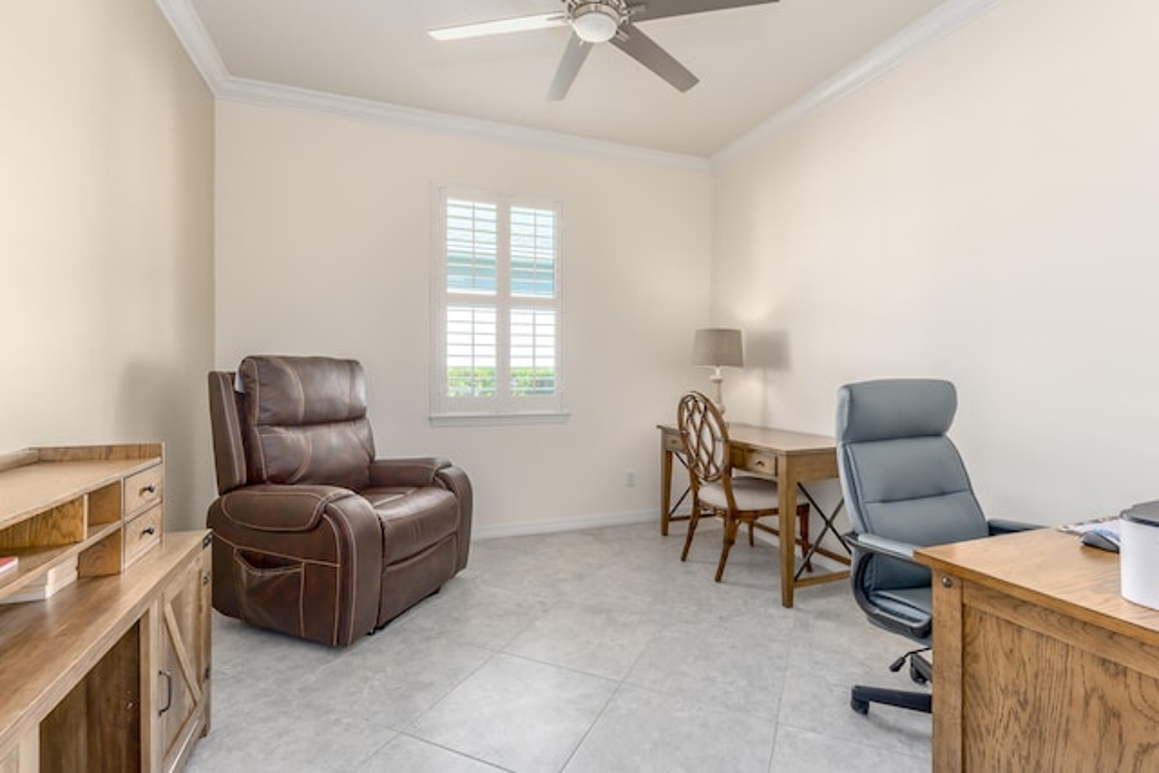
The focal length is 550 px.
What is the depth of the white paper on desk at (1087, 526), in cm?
142.2
